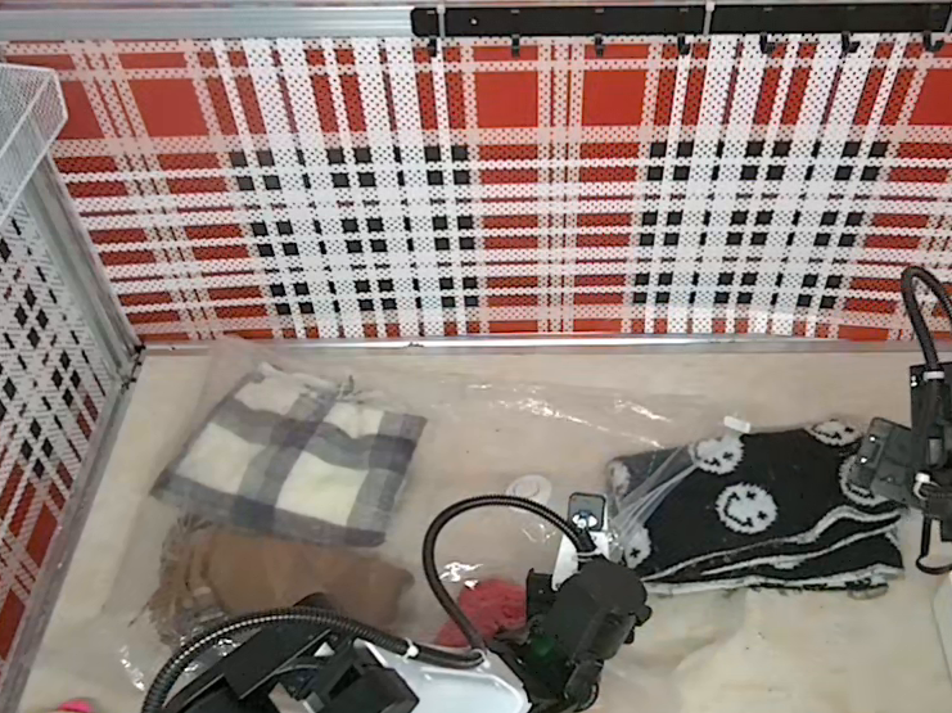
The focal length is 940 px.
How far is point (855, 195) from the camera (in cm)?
112.1
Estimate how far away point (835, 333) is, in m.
1.28
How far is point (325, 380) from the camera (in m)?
1.15
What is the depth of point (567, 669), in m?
0.73
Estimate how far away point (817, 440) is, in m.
1.05
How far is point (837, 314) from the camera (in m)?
1.26
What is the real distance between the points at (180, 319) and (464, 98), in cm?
50.9
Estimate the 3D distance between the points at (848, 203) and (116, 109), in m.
0.84
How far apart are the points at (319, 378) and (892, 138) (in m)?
0.72
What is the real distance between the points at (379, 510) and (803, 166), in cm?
62.5
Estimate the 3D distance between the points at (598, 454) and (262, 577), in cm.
39.2
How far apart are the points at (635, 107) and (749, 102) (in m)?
0.12
